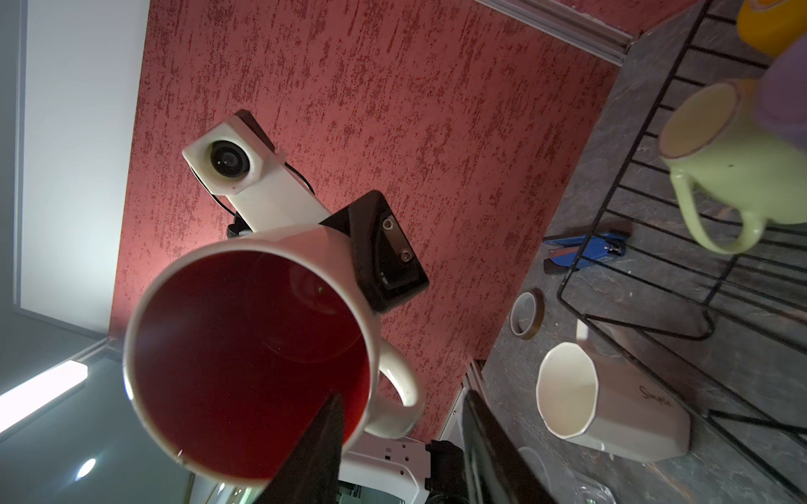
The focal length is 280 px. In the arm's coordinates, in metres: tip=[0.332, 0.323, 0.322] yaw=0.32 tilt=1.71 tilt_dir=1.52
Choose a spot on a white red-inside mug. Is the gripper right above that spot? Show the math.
White red-inside mug: at (208, 331)
Going straight down, the gripper lands at: (395, 406)
Gap right in the image ≈ -0.021 m
Gap up in the image ≈ 0.035 m
Image right, in the arm's axes = (cos(yaw), sin(yaw)) = (cos(0.32), sin(0.32)) = (0.949, 0.315)
Image up, in the arm's axes = (-sin(yaw), cos(yaw)) = (-0.315, 0.949)
Move = gap right * image right + gap up * image up = -0.021 * (0.949, 0.315) + 0.035 * (-0.315, 0.949) = (-0.031, 0.027) m
Goal = tip + move = (0.332, 0.323) + (-0.031, 0.027) = (0.301, 0.350) m
Length of the move = sqrt((-0.031)^2 + 0.027^2) = 0.041 m
Lined up (within 0.02 m)? 0.041 >= 0.02, so no
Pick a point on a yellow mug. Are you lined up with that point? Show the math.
Yellow mug: at (721, 156)
Going straight down, the gripper lands at: (395, 406)
Gap right in the image ≈ 0.180 m
Gap up in the image ≈ 0.115 m
Image right, in the arm's axes = (cos(yaw), sin(yaw)) = (cos(0.32), sin(0.32)) = (0.949, 0.315)
Image up, in the arm's axes = (-sin(yaw), cos(yaw)) = (-0.315, 0.949)
Move = gap right * image right + gap up * image up = 0.180 * (0.949, 0.315) + 0.115 * (-0.315, 0.949) = (0.135, 0.166) m
Goal = tip + move = (0.332, 0.323) + (0.135, 0.166) = (0.467, 0.489) m
Length of the move = sqrt(0.135^2 + 0.166^2) = 0.214 m
Lined up (within 0.02 m)? 0.214 >= 0.02, so no
